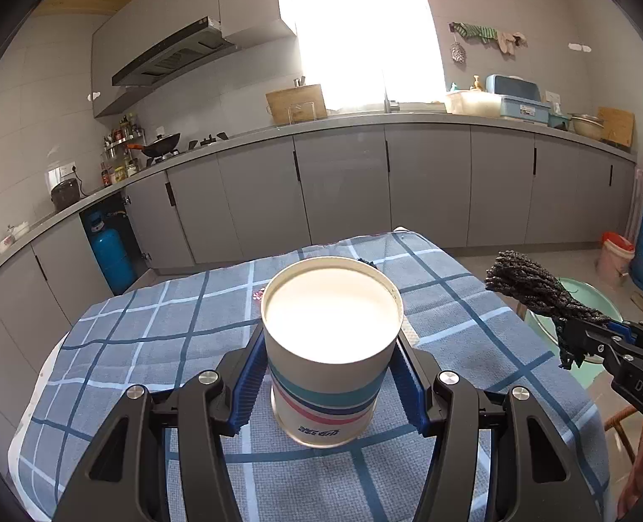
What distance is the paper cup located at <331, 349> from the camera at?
3.1 in.

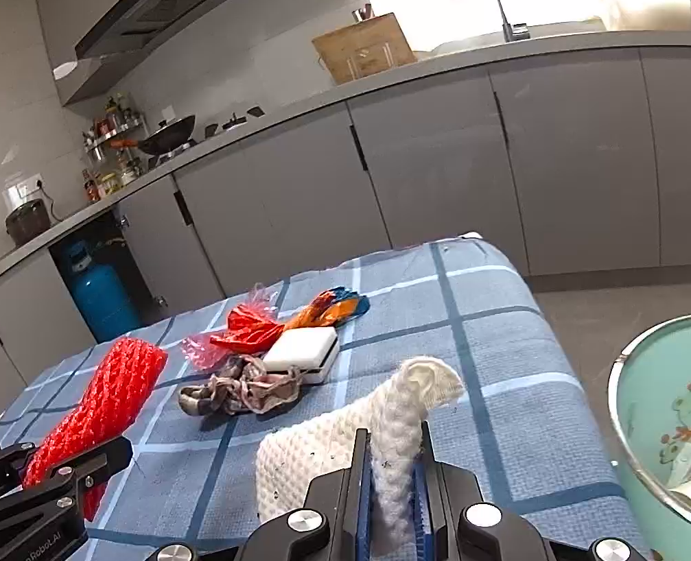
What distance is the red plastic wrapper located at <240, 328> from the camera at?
16.6 in.

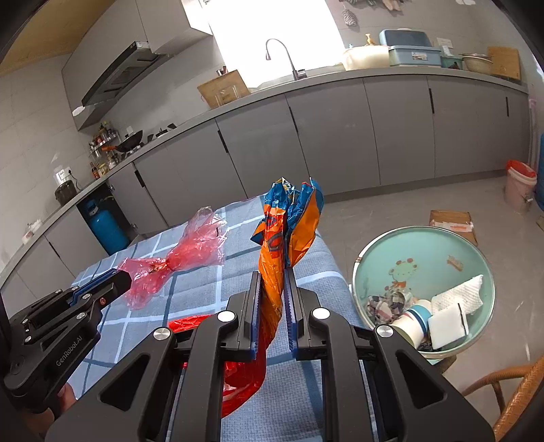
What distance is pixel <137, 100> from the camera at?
61.7 in.

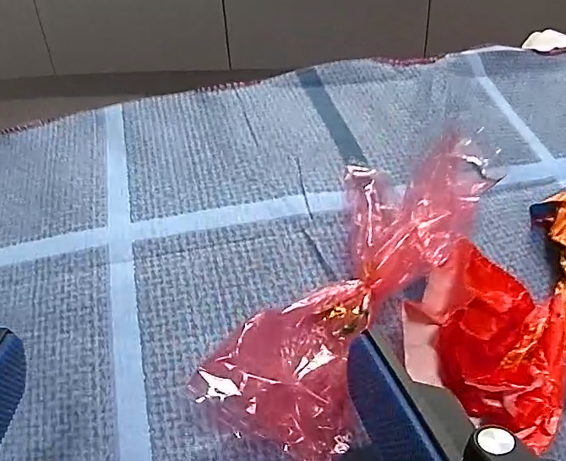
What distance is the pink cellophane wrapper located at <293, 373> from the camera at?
5.1 in.

